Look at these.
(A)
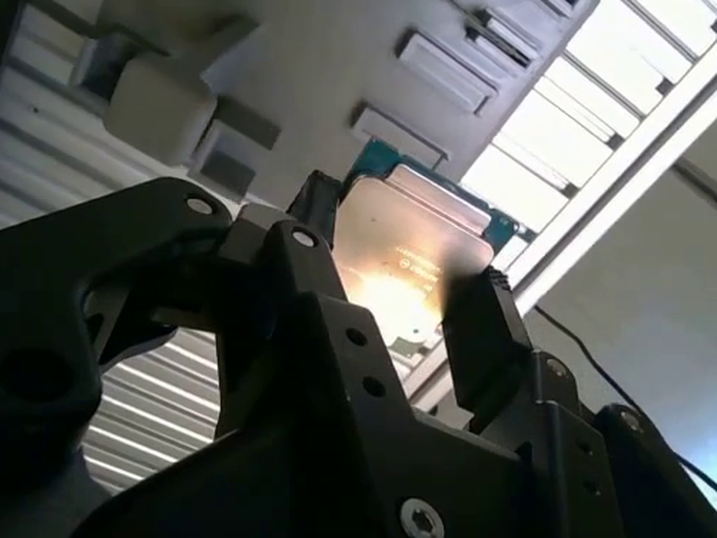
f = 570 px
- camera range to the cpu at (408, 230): 14.0 centimetres
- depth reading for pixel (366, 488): 6.2 centimetres
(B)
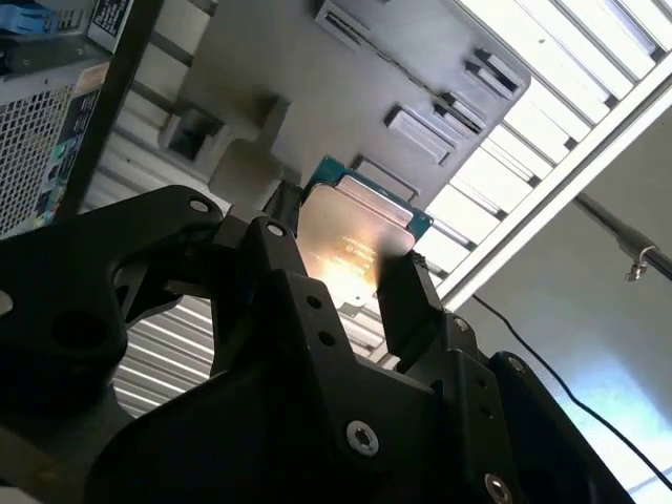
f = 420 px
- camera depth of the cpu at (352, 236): 13.8 centimetres
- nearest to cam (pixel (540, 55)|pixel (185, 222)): pixel (185, 222)
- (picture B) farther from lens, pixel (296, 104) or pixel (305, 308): pixel (296, 104)
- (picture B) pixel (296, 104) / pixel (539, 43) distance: 18.6 centimetres
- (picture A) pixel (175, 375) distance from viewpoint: 45.0 centimetres
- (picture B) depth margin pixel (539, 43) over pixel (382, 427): 23.9 centimetres
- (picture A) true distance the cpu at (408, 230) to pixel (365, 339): 5.8 centimetres
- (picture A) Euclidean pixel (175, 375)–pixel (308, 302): 39.3 centimetres
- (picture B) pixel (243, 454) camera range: 6.1 centimetres
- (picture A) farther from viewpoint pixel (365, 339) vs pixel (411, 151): pixel (411, 151)
